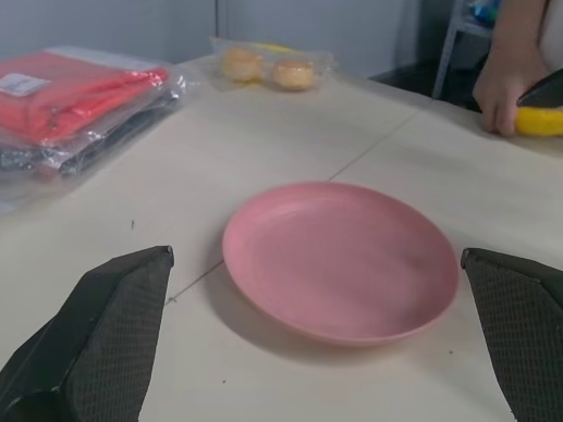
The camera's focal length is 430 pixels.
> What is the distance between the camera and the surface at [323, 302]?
32.3 centimeters
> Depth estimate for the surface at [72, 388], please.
5.7 centimeters
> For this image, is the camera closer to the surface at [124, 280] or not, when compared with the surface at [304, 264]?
Yes
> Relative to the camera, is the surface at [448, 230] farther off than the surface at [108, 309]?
Yes
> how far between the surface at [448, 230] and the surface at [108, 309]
40.5 centimeters
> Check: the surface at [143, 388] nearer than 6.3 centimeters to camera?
No
